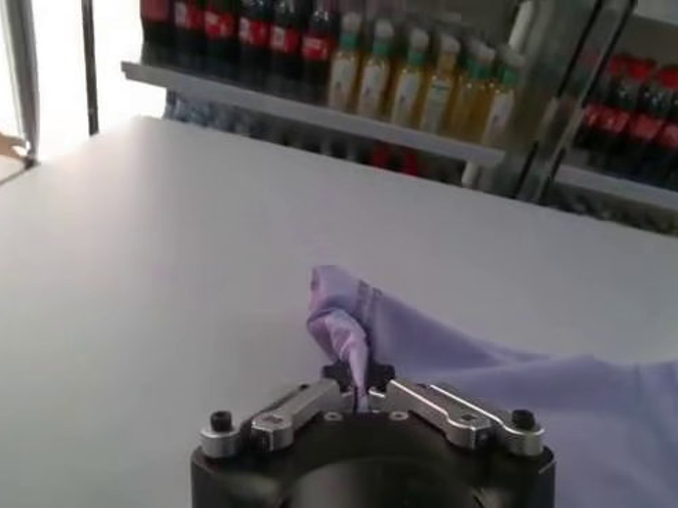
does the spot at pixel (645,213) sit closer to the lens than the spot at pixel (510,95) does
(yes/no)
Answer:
No.
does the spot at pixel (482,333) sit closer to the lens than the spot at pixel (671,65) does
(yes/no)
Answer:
Yes.
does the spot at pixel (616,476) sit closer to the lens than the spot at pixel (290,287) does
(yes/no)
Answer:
Yes.
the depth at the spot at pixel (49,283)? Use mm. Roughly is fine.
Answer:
~265 mm.
